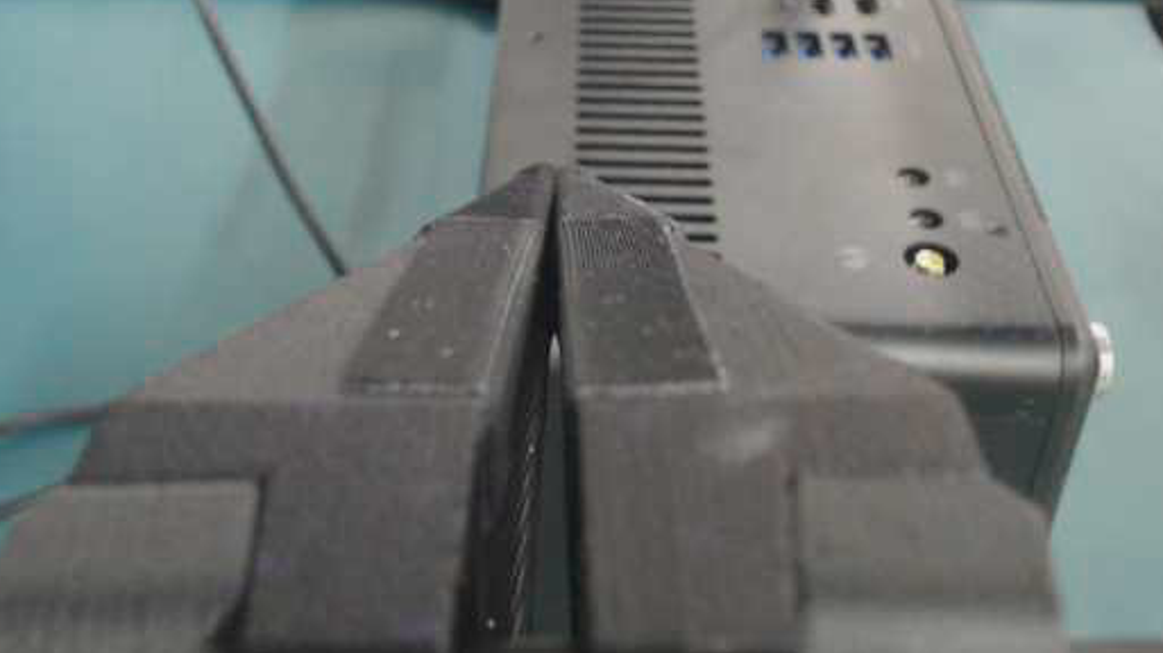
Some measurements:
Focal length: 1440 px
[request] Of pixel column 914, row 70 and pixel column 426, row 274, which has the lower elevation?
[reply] Pixel column 914, row 70.
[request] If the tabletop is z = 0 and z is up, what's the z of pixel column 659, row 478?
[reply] 304mm.
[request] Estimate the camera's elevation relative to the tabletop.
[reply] 353mm.
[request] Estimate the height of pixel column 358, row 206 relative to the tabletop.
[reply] 0mm.
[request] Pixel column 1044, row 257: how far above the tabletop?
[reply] 180mm.
